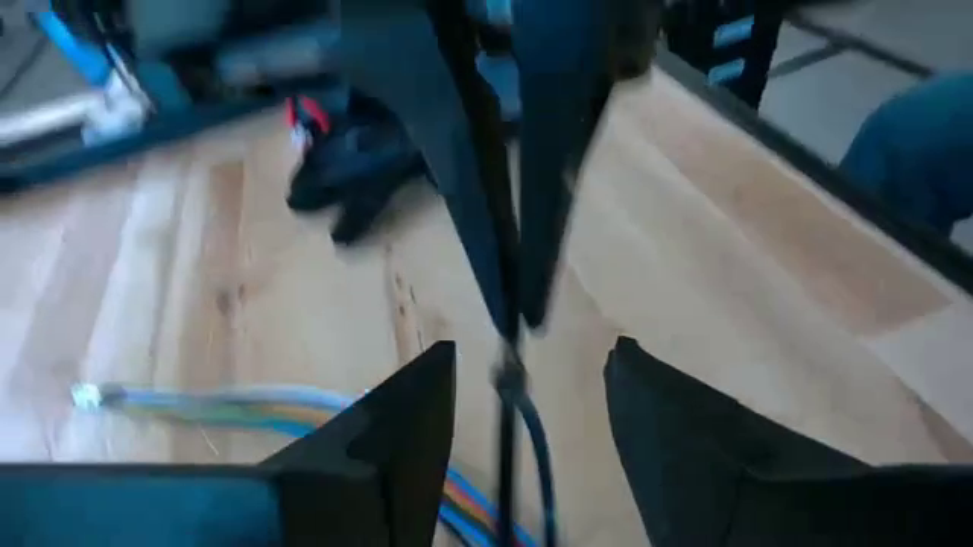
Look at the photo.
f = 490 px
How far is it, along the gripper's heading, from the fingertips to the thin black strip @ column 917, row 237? Still 12.3 cm.
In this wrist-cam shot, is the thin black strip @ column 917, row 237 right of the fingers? Yes.
